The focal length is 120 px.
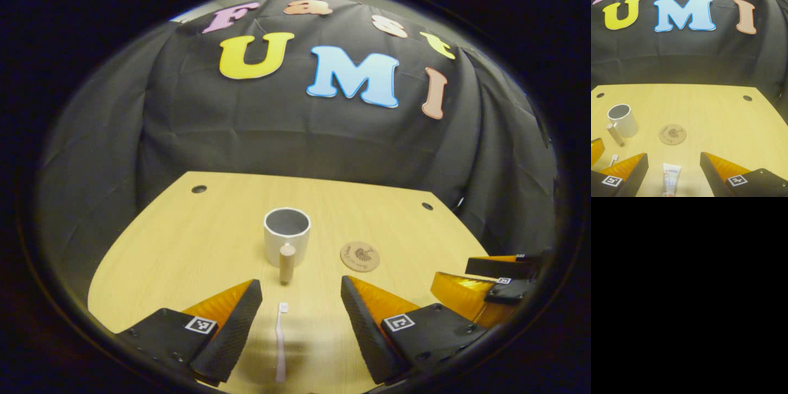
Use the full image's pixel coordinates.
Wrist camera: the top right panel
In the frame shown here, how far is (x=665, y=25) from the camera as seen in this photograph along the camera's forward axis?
20.92 inches

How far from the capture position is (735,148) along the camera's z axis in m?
0.291

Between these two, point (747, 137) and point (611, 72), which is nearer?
point (747, 137)

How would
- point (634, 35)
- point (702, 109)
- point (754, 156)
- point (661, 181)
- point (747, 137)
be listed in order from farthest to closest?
point (634, 35) > point (702, 109) > point (747, 137) > point (754, 156) > point (661, 181)

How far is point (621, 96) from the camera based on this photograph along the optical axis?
0.519 meters

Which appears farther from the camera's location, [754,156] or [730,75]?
[730,75]

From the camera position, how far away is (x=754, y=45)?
0.541 metres

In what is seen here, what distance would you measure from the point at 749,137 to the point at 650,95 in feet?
1.606

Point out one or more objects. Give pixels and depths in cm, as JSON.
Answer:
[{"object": "white toothpaste tube", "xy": [669, 187], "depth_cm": 15.9}]

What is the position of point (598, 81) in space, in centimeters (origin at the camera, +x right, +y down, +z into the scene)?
(-74.0, -16.8, 70.4)

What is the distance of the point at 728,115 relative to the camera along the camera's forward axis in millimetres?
429

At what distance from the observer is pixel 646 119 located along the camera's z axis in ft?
1.274

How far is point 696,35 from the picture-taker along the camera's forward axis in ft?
1.801

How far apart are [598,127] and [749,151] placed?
0.531 metres

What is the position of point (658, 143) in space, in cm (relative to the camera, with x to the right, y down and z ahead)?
(-8.7, 14.8, 29.8)

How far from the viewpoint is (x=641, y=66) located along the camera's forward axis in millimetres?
678

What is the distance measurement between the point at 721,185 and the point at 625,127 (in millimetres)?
294

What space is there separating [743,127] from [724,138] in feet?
0.319
